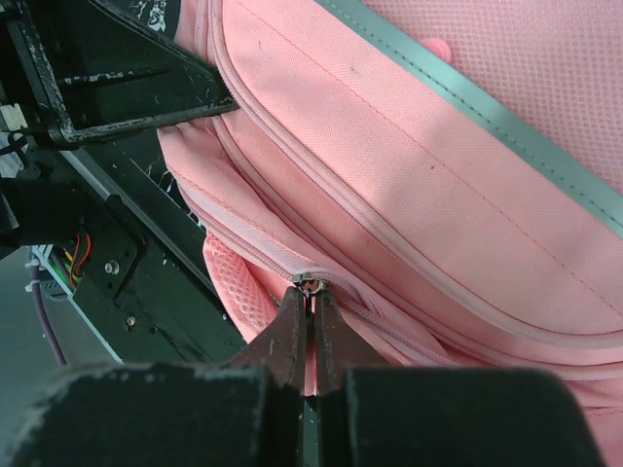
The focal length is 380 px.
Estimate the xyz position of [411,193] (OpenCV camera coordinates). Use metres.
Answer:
(0.034, -0.016, 0.137)

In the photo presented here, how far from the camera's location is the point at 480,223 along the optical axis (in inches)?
5.17

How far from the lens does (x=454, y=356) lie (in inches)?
6.41

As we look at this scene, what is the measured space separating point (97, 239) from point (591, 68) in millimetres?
393

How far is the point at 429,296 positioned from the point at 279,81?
0.107 metres

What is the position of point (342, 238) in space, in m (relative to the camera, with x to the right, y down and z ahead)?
(0.011, 0.000, 0.161)

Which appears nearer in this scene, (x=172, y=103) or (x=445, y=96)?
(x=445, y=96)

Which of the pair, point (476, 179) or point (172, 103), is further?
point (172, 103)

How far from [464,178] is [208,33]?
5.22 inches

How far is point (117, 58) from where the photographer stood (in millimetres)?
168

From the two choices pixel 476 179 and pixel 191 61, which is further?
pixel 191 61

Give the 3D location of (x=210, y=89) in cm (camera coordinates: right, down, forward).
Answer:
(-5.0, -7.0, 18.0)

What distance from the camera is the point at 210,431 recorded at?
3.2cm

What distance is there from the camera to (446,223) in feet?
0.443

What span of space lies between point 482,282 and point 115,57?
7.11 inches

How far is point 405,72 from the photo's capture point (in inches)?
5.21

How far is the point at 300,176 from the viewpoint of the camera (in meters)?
0.165

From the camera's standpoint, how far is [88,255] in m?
0.374

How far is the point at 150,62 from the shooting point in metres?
0.173

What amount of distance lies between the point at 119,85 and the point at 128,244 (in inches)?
8.47

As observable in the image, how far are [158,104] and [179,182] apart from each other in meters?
0.037
